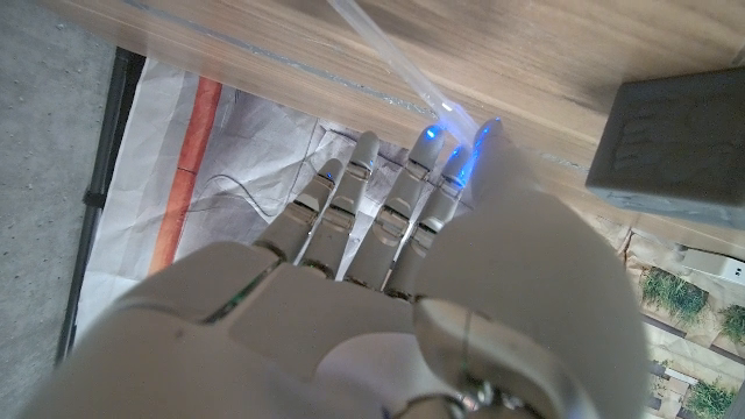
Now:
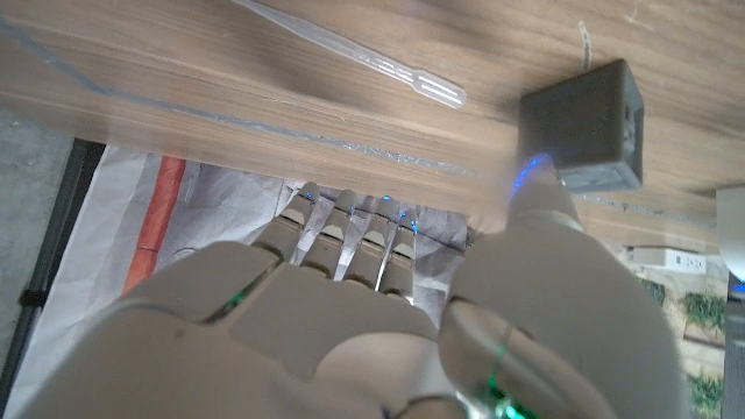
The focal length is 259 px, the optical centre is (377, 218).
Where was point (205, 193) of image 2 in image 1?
[240, 122]
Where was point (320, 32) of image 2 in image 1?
out of view
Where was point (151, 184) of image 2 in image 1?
[189, 106]
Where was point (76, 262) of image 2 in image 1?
[127, 174]
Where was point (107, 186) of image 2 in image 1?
[149, 103]
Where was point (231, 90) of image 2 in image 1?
[266, 22]
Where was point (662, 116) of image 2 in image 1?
out of view
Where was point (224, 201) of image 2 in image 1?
[257, 133]
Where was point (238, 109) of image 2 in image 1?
[273, 44]
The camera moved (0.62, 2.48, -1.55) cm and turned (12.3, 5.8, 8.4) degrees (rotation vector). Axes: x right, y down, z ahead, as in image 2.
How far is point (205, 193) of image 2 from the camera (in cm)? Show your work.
Same point in image 1: (240, 122)
Lens distortion: small, but non-square pixels can throw off triangulation
Depth by eye ~ 51.7 cm
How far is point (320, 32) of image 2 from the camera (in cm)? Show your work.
Same point in image 1: out of view, so can't triangulate
Depth by eye ~ 14.9 cm
